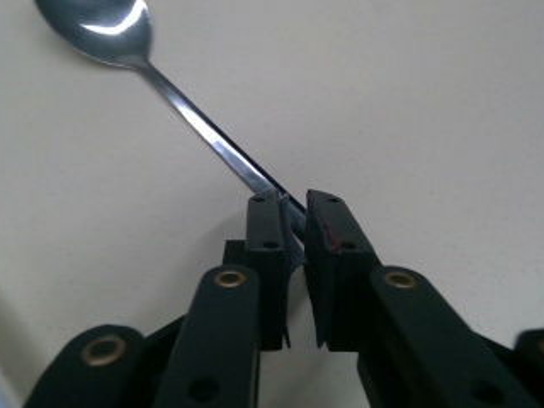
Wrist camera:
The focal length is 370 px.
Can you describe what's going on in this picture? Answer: A shiny metal spoon lies diagonally on a pale, lightly speckled surface. The dark jaws of a gripper reach in from the bottom, with the end of the spoon's handle at their tips.
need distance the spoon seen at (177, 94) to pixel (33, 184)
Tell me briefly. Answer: Best guess: 5.9 cm.
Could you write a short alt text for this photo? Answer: Black gripper jaws at the handle of a silver spoon on a pale surface.
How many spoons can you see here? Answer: There is one spoon.
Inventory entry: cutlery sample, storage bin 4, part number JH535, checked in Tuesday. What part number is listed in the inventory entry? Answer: The part number listed is JH535.
